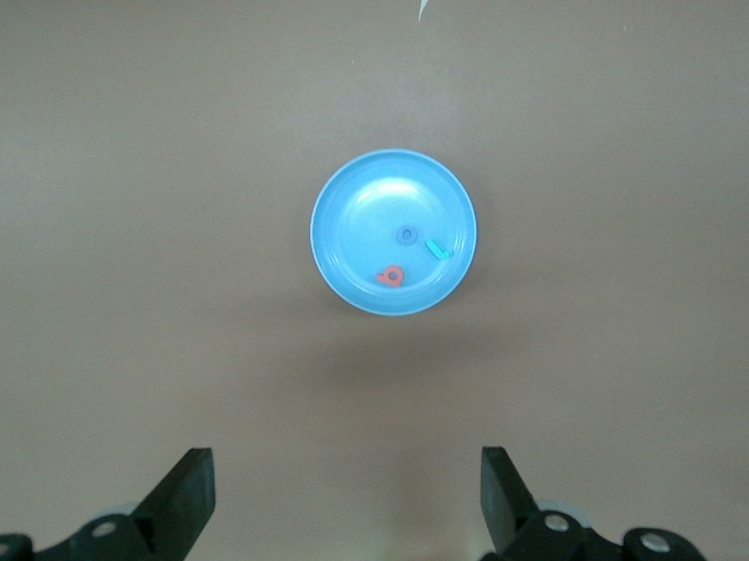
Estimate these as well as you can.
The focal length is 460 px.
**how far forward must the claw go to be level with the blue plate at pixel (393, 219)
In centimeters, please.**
39.8 cm.

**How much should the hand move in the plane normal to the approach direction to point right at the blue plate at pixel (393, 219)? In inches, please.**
Right: 1.1 in; up: 4.3 in.

